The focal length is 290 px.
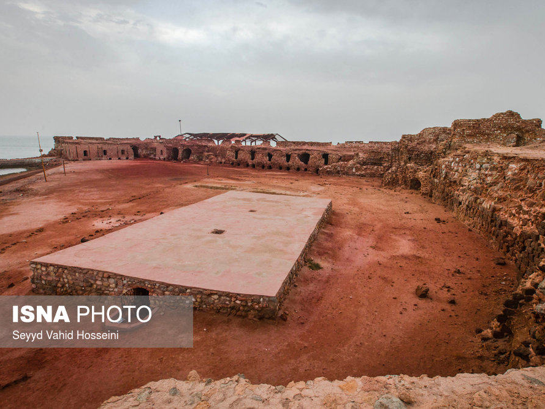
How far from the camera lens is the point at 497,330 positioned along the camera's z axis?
536cm

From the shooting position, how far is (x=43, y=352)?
575cm

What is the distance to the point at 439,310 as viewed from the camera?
669 cm

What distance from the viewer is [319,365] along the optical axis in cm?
517

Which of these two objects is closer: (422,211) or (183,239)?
(183,239)

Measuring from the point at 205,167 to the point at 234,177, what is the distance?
8.34m

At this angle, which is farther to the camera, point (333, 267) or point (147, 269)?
point (333, 267)

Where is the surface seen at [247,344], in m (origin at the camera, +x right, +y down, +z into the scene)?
(-0.47, 2.69, 5.65)

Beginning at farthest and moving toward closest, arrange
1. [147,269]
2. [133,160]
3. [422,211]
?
1. [133,160]
2. [422,211]
3. [147,269]

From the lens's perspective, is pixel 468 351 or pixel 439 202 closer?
pixel 468 351

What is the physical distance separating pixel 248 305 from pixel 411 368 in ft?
10.7

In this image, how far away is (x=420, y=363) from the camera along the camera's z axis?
16.9ft

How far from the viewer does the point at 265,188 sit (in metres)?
19.9

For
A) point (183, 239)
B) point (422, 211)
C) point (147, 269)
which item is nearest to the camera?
point (147, 269)

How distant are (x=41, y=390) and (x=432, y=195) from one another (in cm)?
1866

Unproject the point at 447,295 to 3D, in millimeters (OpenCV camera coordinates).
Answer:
(4505, 2335, 7297)

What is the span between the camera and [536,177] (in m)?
7.96

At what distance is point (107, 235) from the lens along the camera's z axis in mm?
9409

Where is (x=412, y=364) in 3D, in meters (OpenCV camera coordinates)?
(2.53, 2.88, 5.13)

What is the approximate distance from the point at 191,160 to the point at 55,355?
33.5 m

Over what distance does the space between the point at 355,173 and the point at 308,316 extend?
74.5ft

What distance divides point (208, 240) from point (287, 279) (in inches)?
121

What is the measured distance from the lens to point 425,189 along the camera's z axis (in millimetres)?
18383
